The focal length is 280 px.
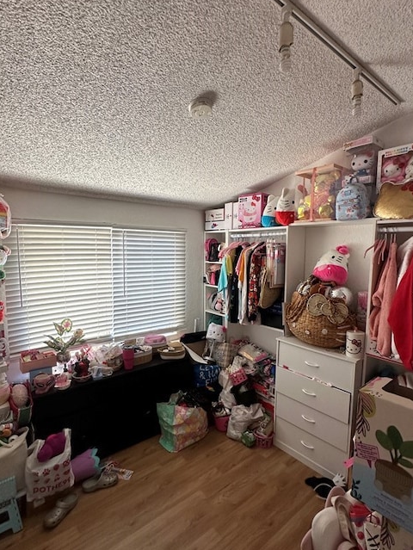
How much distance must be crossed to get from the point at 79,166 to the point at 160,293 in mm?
1453

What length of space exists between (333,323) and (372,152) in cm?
117

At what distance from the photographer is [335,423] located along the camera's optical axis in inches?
75.4

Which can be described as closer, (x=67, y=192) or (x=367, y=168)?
(x=367, y=168)

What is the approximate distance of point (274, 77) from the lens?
4.35 feet

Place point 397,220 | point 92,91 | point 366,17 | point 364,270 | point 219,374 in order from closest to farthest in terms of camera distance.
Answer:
point 366,17 → point 92,91 → point 397,220 → point 364,270 → point 219,374

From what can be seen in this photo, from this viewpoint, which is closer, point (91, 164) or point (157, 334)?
point (91, 164)

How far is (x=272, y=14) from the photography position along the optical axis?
3.35 ft

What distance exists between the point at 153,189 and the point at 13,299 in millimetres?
1386

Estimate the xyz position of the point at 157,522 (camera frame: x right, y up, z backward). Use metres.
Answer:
(-0.29, -1.47, -1.67)

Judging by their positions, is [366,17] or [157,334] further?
[157,334]

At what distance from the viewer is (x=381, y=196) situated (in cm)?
176

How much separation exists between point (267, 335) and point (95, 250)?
181 cm

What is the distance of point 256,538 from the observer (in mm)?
1570

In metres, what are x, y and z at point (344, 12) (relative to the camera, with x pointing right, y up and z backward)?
(0.49, 0.93, -1.01)

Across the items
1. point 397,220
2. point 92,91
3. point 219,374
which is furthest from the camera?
point 219,374

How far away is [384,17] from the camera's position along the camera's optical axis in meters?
1.01

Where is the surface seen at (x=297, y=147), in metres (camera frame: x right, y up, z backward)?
(0.65, 0.91, -2.03)

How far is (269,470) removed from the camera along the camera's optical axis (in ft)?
6.74

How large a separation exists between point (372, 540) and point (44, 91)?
2.01m

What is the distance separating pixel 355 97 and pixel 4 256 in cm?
212

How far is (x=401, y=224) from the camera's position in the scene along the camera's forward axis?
1.73 metres

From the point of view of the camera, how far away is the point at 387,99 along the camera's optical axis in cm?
157
